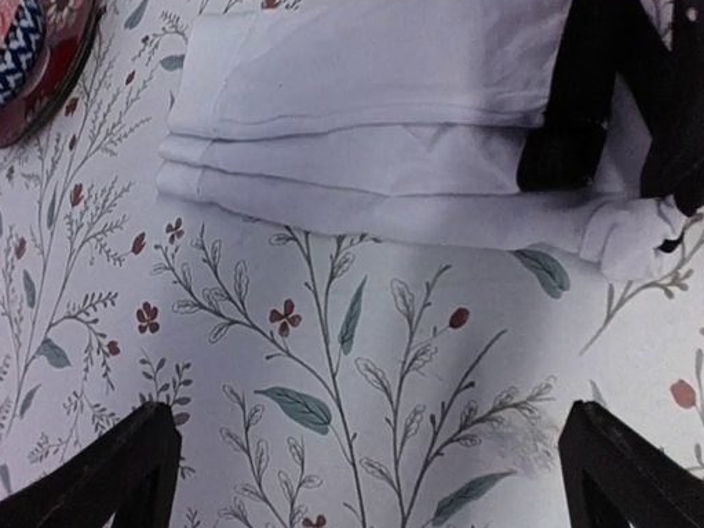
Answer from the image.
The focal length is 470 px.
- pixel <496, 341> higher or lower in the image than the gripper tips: Higher.
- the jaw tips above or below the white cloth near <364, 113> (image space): Below.
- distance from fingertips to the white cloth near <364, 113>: 12 cm.
